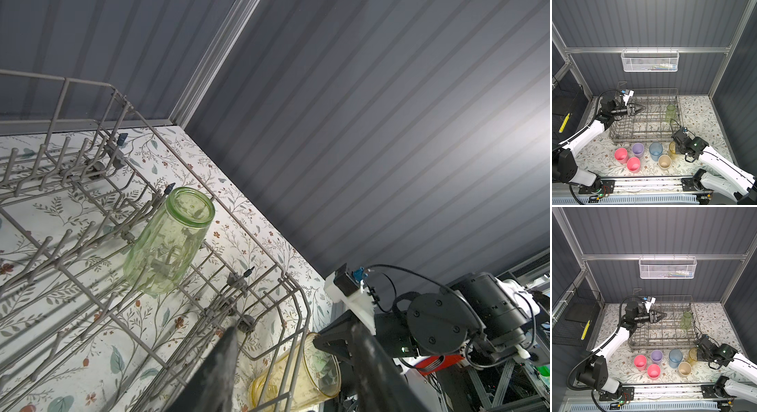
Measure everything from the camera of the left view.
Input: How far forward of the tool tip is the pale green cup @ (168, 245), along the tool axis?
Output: Approximately 17.4cm.
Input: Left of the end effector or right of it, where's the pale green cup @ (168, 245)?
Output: Pretty sure it's left.
